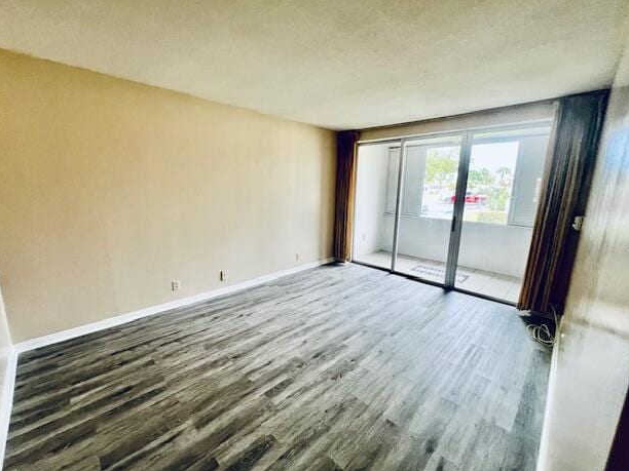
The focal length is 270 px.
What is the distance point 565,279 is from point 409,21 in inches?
126

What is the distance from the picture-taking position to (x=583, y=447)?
591mm

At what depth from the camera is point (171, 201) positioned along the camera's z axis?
10.3 feet

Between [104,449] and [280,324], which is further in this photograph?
[280,324]

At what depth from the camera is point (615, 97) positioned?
4.86 ft

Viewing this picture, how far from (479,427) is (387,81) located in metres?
2.89

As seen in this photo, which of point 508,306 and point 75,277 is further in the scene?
point 508,306

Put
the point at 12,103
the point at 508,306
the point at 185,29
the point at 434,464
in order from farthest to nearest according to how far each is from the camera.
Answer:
the point at 508,306
the point at 12,103
the point at 185,29
the point at 434,464

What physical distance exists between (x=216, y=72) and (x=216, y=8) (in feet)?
3.19

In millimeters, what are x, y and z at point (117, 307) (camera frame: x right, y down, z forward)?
(-2122, 776, 2886)

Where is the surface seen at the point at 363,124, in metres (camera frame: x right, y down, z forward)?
(0.81, -1.84, 4.52)

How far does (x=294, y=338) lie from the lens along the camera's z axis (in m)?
2.73

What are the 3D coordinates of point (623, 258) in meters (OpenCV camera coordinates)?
(0.56, 0.04, 0.51)

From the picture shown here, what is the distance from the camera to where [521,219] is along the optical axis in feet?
14.5

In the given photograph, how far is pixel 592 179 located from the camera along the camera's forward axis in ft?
8.38

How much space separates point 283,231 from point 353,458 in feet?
11.0

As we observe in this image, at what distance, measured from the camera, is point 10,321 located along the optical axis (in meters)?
2.32

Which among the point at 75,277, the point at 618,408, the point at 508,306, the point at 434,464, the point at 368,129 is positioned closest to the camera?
the point at 618,408

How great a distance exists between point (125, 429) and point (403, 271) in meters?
4.26

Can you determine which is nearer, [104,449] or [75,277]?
[104,449]

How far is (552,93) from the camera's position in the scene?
114 inches

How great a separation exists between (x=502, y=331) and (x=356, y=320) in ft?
5.10

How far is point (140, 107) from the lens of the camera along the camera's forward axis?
282 cm
